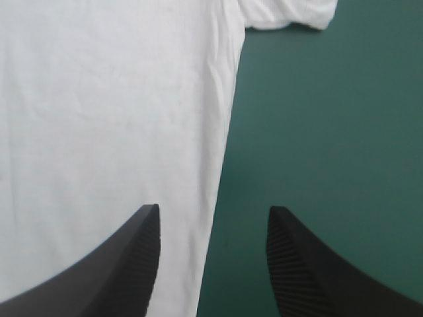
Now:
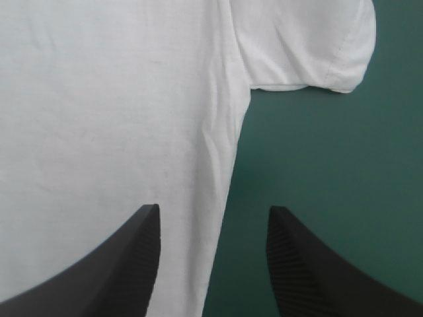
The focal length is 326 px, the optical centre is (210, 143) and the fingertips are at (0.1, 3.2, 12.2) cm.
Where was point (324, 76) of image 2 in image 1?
[303, 12]
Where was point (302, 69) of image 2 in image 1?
[284, 6]
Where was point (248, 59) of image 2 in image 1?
[242, 1]
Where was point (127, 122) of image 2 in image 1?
[147, 59]
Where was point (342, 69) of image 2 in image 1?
[316, 4]
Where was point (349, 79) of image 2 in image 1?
[323, 14]
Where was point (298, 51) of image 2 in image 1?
out of view
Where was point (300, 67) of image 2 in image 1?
[283, 5]
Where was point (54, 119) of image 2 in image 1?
[89, 59]
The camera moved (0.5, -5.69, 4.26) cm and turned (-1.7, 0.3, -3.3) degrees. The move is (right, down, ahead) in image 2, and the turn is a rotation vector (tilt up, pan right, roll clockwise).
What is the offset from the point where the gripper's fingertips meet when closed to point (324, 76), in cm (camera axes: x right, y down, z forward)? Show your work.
Match in image 1: (303, 12)
Lens distortion: small
Without the rotation = (303, 12) rotated by (1.7, -0.3, 3.3) degrees = (310, 6)
Disparity in y = 6 - 76 = -70 px
Pixels from centre = 6 - 143 = -137 px
Depth = (focal length * move down - pixels from centre * move ahead) / disparity = (326 * (-5.69) - (-137) * 4.26) / (-70) = (-1854.94 - (-583.62)) / (-70) = -1271.32 / (-70) = 18.2 cm
Right of the camera = (x - centre x) * depth / focal length = (324 - 210) * 18.2 / 326 = 6.4 cm
Down from the camera = (y - centre y) * depth / focal length = (76 - 143) * 18.2 / 326 = -3.7 cm
Offset = (right, down, depth) - fingertips = (6.4, -3.7, 18.2) - (0.1, 3.2, 12.2) = (6.3, -6.9, 6.0) cm
Would closing now pinch that exact spot? no
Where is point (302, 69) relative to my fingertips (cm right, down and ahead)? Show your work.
Match in image 1: (284, 6)
Lens distortion: small
Without the rotation = (284, 6) rotated by (1.7, -0.3, 3.3) degrees = (291, -1)
Disparity in y = -1 - 69 = -70 px
Pixels from centre = -1 - 143 = -144 px
Depth = (focal length * move down - pixels from centre * move ahead) / disparity = (326 * (-5.69) - (-144) * 4.26) / (-70) = (-1854.94 - (-613.44)) / (-70) = -1241.5 / (-70) = 17.7 cm
Right of the camera = (x - centre x) * depth / focal length = (302 - 210) * 17.7 / 326 = 5.0 cm
Down from the camera = (y - centre y) * depth / focal length = (69 - 143) * 17.7 / 326 = -4.0 cm
Offset = (right, down, depth) - fingertips = (5.0, -4.0, 17.7) - (0.1, 3.2, 12.2) = (4.9, -7.2, 5.5) cm
Would closing now pinch that exact spot? no
